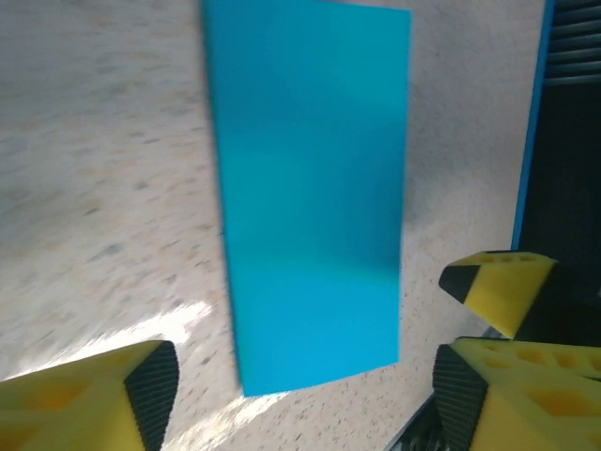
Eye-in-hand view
distance from camera to the surface at (566, 140)	55.2 cm.
nearest to cam (the surface at (320, 189)|the surface at (146, 70))	The surface at (146, 70).
the surface at (544, 225) depth (from camera)	59.4 cm.
camera range to the surface at (359, 401)	29.8 cm.
camera depth of the surface at (201, 147)	15.6 cm.
the surface at (289, 137) z-depth	18.1 cm.
spatial distance the surface at (544, 225) to the surface at (146, 70)	65.1 cm.
